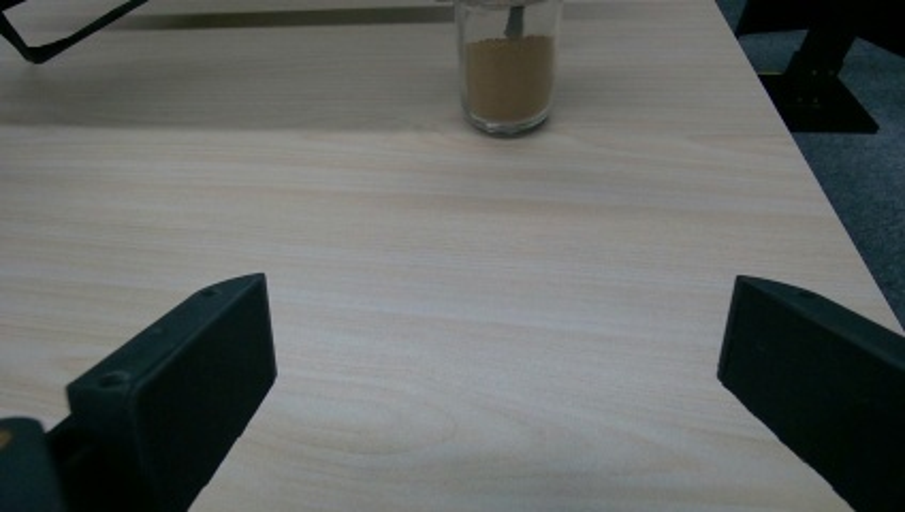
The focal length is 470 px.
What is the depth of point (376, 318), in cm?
19.1
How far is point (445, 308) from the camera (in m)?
0.19
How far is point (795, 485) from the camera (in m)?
0.14
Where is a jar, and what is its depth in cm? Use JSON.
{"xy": [506, 26], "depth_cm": 23.0}
